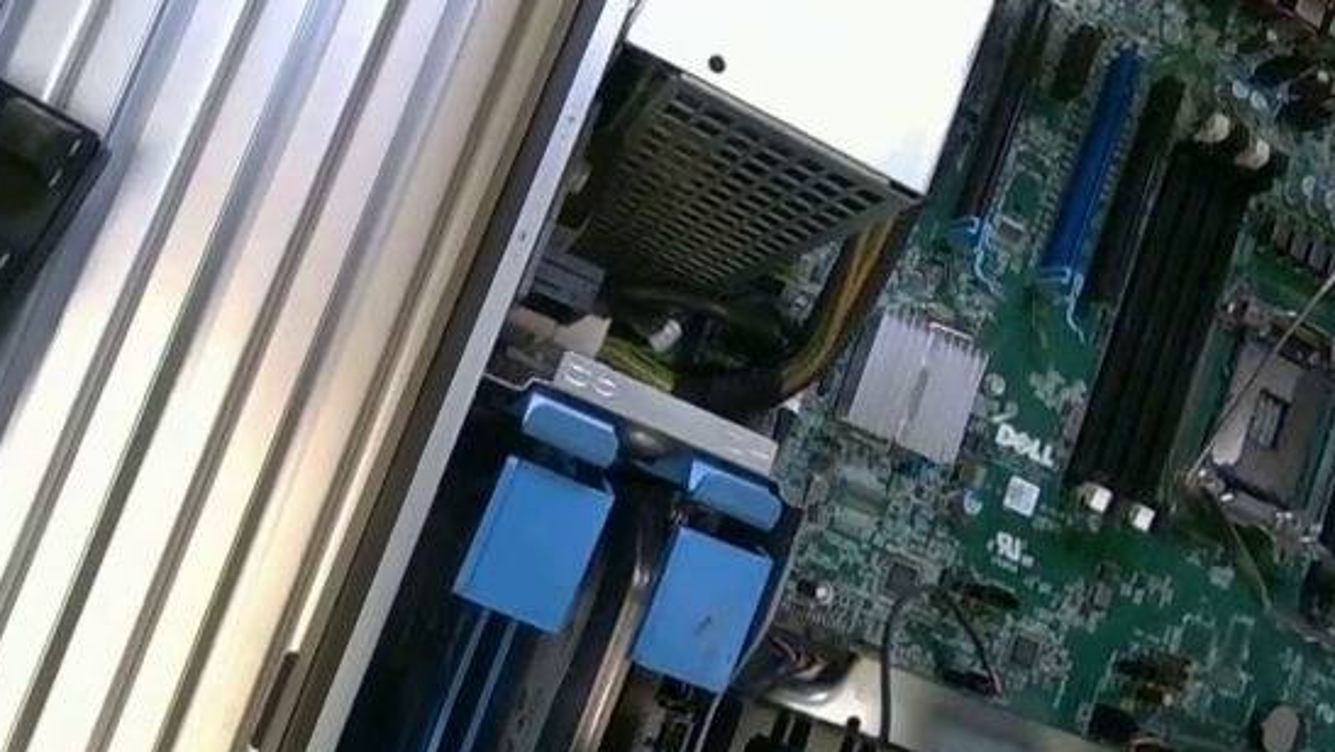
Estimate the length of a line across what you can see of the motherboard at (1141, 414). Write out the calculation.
True size ≈ 28.8 cm
Endpoints: (1032, 716), (1286, 13)
Size in pixels = √((1286 - 1032)² + (716 - 13)²) = 747 px
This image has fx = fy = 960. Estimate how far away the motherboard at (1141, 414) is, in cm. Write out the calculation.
Depth = focal length · true size / size in pixels = 960 · 28.8 / 747 = 37.0 cm
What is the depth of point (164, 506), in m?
0.300
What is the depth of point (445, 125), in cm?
32.0
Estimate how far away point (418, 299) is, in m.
0.320
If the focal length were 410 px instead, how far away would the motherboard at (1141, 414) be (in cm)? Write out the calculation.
Depth = focal length · true size / size in pixels = 410 · 28.8 / 747 = 15.8 cm
